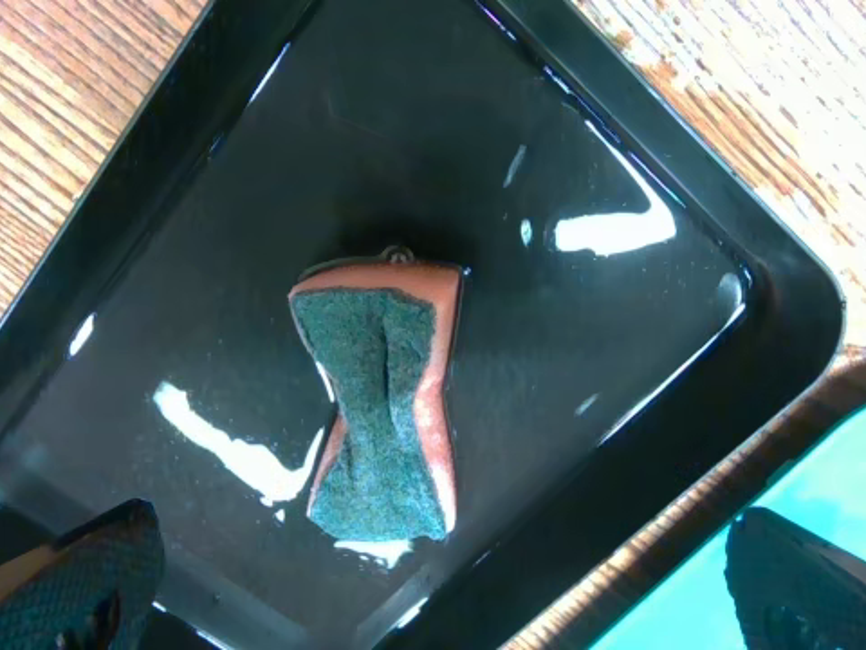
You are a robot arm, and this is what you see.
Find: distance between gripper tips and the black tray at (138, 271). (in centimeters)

15.5 cm

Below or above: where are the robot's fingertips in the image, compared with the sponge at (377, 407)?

below

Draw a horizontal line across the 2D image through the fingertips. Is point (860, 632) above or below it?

below

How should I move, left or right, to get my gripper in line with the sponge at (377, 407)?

left

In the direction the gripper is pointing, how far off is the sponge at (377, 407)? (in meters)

0.079 m

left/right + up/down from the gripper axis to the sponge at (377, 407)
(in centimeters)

left 2.0 cm; down 2.9 cm

